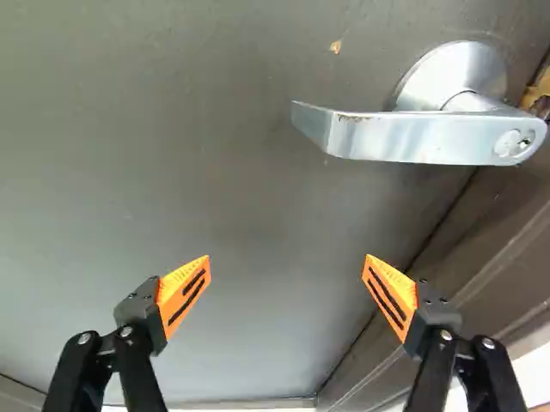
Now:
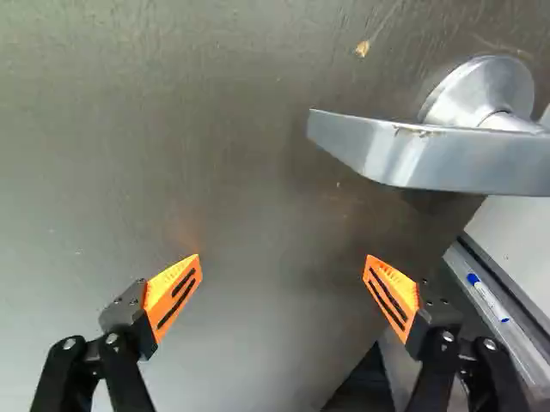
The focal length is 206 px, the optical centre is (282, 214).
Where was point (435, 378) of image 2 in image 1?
on the gripper
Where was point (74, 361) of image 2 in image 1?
on the gripper
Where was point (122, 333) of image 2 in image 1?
on the gripper
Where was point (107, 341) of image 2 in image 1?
on the gripper
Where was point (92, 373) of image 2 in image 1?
on the gripper
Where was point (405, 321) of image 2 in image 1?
on the gripper
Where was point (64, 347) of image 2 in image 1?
on the gripper
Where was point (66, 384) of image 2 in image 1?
on the gripper
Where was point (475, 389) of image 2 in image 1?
on the gripper
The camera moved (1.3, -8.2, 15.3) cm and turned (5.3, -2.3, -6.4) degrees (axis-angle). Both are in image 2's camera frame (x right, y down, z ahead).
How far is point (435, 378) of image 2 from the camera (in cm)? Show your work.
Match in image 1: it moves with the camera, so can't triangulate
Depth by eye ≈ 8.5 cm
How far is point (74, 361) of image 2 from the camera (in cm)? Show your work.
Match in image 1: it moves with the camera, so can't triangulate
Depth by eye ≈ 8.8 cm
